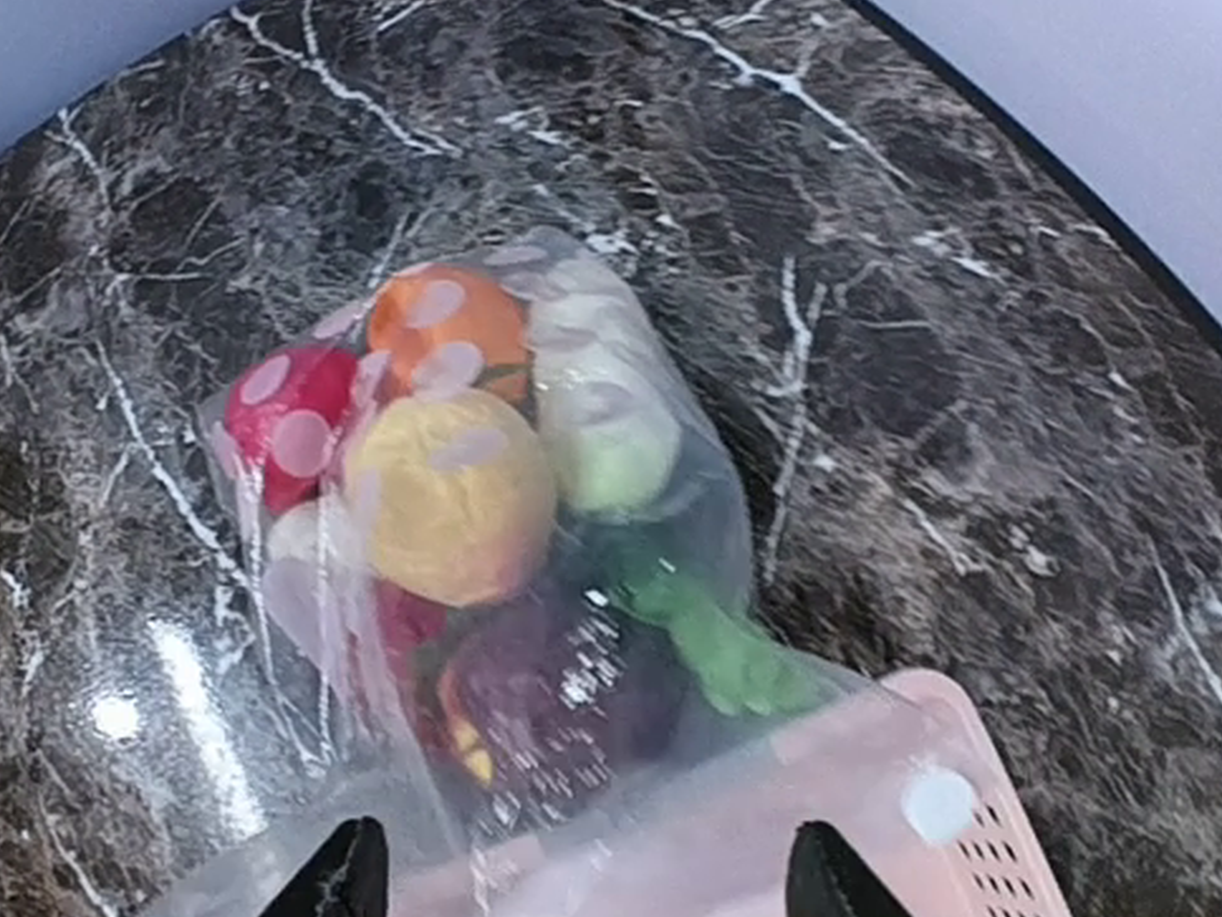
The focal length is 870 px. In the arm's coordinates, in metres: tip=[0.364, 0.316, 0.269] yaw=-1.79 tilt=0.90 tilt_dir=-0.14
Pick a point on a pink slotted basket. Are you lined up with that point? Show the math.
Pink slotted basket: at (980, 893)
Where the gripper would land if lowered straight down: (650, 832)
Offset right in the image: about 0.129 m
Offset up in the image: about -0.034 m
Image right, in the arm's axes = (cos(yaw), sin(yaw)) = (cos(-1.79), sin(-1.79)) = (-0.217, -0.976)
Image up, in the arm's axes = (-sin(yaw), cos(yaw)) = (0.976, -0.217)
Move = offset right * image right + offset up * image up = 0.129 * (-0.217, -0.976) + (-0.034) * (0.976, -0.217) = (-0.061, -0.119) m
Target = tip + move = (0.364, 0.316) + (-0.061, -0.119) = (0.303, 0.197) m
Length of the move = sqrt((-0.061)^2 + (-0.119)^2) = 0.134 m
Lined up (within 0.02 m)? 0.134 >= 0.02, so no
